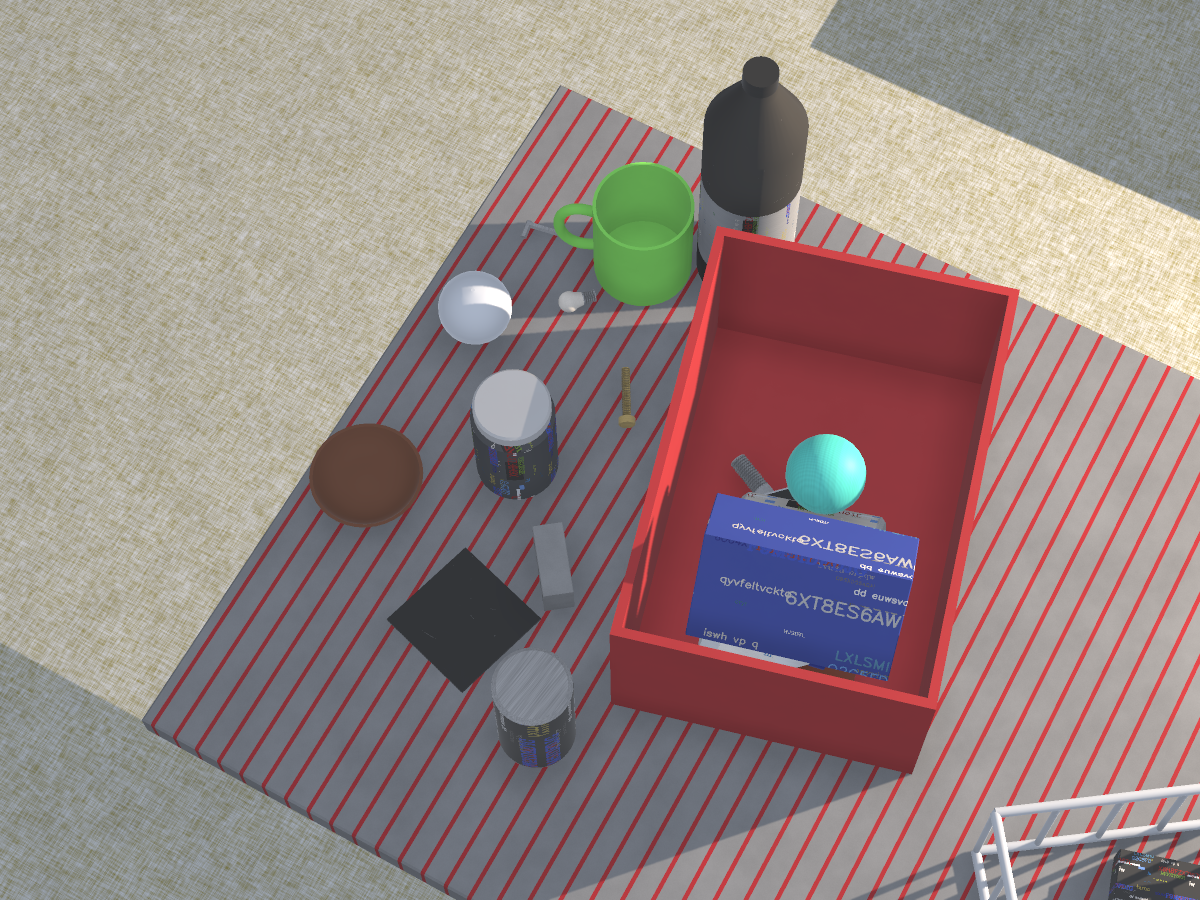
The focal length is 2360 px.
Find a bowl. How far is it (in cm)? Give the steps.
Pixel: (366, 475)
Edges: (315, 500), (416, 450)
Apparent size = sqrt((416 - 315)^2 + (500 - 450)^2) = 113 px
Actual size: about 9.9 cm
Depth = focal length * actual size / apparent size = 2360 * 9.9 / 113 = 206.8 cm
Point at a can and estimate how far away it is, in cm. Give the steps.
Pixel: (534, 707)
Edges: (495, 712), (574, 702)
Apparent size = sqrt((574 - 495)^2 + (712 - 702)^2) = 80 px
Actual size: about 6.4 cm
Depth = focal length * actual size / apparent size = 2360 * 6.4 / 80 = 188.8 cm
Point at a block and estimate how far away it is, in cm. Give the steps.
Pixel: (553, 566)
Edges: (547, 524), (560, 608)
Apparent size = sqrt((560 - 547)^2 + (608 - 524)^2) = 85 px
Actual size: about 7.3 cm
Depth = focal length * actual size / apparent size = 2360 * 7.3 / 85 = 202.7 cm
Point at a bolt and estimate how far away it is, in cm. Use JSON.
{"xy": [626, 401], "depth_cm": 211.8}
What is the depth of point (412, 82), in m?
3.043
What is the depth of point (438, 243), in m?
2.943
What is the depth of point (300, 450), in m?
2.826
